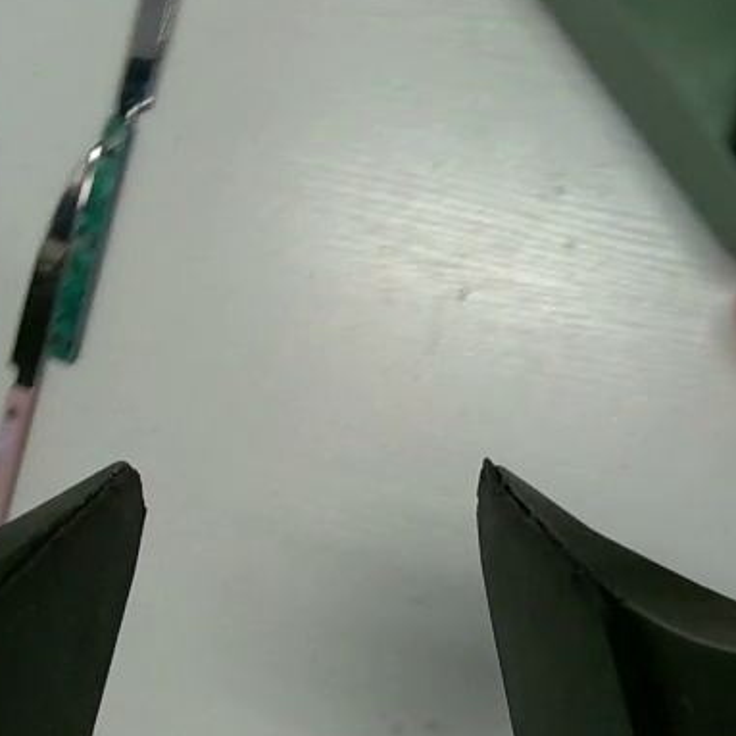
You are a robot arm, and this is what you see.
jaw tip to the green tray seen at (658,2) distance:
10.2 in
